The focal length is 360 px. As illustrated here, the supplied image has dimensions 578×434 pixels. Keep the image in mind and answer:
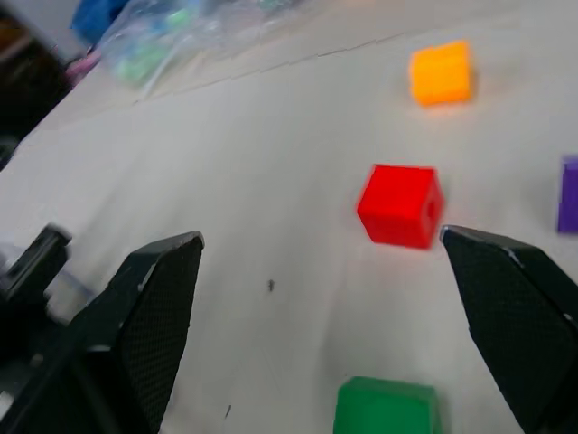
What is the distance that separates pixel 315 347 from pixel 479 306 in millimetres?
94

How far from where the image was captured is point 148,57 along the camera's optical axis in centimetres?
53.0

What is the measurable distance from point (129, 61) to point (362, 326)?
0.561 metres

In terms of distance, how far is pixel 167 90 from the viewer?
19.02 inches

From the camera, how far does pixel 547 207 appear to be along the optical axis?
0.491 ft

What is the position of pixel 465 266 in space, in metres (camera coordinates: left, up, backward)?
(-0.046, -0.014, -0.092)

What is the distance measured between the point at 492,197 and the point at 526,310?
113 millimetres

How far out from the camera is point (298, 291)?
187mm

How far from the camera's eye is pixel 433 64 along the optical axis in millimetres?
204

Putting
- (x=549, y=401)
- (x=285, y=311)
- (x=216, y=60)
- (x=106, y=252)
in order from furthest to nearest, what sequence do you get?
(x=216, y=60) > (x=106, y=252) > (x=285, y=311) > (x=549, y=401)

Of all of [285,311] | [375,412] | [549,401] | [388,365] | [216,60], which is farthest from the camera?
[216,60]

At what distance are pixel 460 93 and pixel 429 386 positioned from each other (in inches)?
6.50

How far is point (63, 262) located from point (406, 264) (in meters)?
0.184

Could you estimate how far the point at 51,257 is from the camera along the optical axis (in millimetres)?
187

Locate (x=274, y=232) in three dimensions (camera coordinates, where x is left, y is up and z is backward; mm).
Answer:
(10, -12, -222)

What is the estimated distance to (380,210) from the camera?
15.8 centimetres

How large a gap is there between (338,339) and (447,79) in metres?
0.160

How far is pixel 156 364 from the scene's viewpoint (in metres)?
0.069

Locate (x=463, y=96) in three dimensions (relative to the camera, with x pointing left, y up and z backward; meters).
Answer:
(-0.105, 0.071, -0.211)

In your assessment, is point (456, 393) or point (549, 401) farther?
point (456, 393)

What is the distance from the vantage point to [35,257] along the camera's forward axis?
182mm

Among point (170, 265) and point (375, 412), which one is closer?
point (170, 265)

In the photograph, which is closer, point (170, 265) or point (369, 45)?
point (170, 265)
